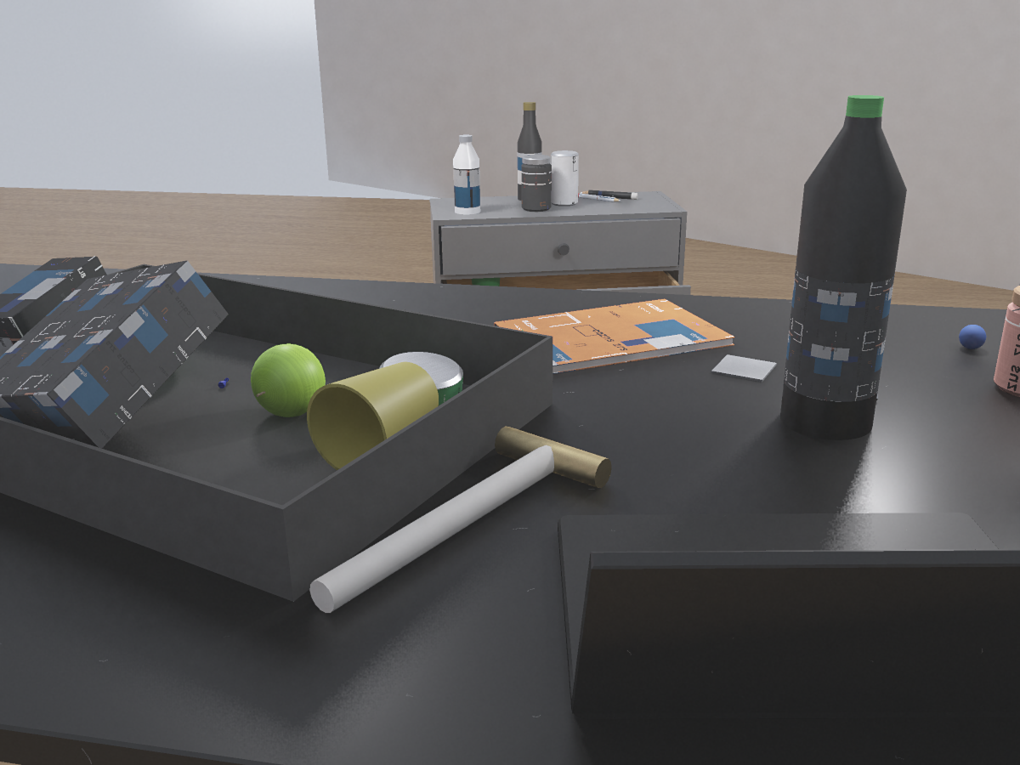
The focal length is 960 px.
[INFO] the hammer at pixel (460,512) depth: 75.8 centimeters
[INFO] distant one of the bottle at pixel (844,280), the tile at pixel (744,368): The tile
[INFO] point (456,388) vs the book at pixel (621,334) farther: The book at pixel (621,334)
[INFO] depth reading for point (1000,492): 82.1 centimeters
[INFO] nearer of point (469,232) and point (592,464): Point (592,464)
[INFO] sensor-to-point (728,142) distance: 439.9 centimeters
